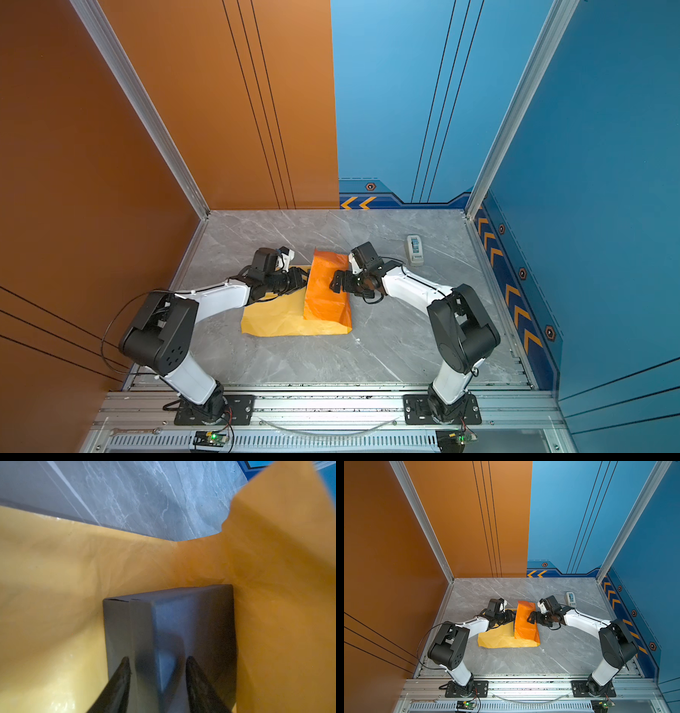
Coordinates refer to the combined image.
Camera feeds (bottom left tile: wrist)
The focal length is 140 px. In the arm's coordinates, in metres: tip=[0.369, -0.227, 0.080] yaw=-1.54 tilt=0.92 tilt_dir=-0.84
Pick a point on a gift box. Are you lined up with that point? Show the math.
Gift box: at (169, 618)
Going straight down, the gripper lands at: (157, 666)
Offset right in the image ≈ 0.002 m
Offset up in the image ≈ 0.031 m
Image right, in the arm's axes = (cos(yaw), sin(yaw)) = (cos(-1.54), sin(-1.54)) = (0.031, -1.000)
Image up, in the arm's axes = (-sin(yaw), cos(yaw)) = (1.000, 0.031)
Move = offset right × image right + offset up × image up = 0.002 × (0.031, -1.000) + 0.031 × (1.000, 0.031) = (0.031, -0.001) m
New position = tip + move = (0.369, -0.227) + (0.031, -0.001) = (0.400, -0.228) m
Length of the move = √(0.031² + (-0.001)²) = 0.031 m
Lined up (within 0.02 m)? 0.031 ≥ 0.02, so no
